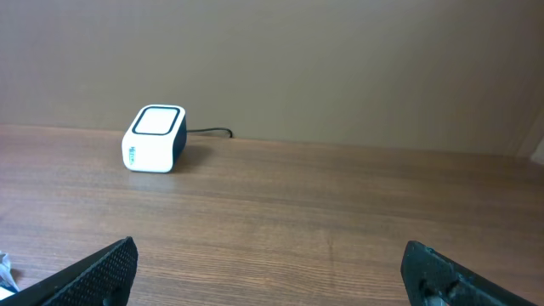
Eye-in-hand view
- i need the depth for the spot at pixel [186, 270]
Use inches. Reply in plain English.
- The distance between the lens and the spot at pixel [186, 270] is 11.9 inches.
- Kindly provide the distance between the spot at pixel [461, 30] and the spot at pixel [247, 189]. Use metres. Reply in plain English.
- A string stretched from the spot at pixel [461, 30] to the spot at pixel [247, 189] would measure 0.494 metres.
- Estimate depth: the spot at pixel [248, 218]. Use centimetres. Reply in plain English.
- Seen from the camera, the spot at pixel [248, 218] lies at a depth of 38.6 centimetres.
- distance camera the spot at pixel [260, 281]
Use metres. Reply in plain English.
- The z-distance from the camera to the spot at pixel [260, 281] is 0.294 metres.
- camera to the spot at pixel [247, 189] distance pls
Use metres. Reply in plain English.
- Relative to the camera, the spot at pixel [247, 189] sits at a depth of 0.452 metres.
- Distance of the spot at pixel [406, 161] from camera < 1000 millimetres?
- yep
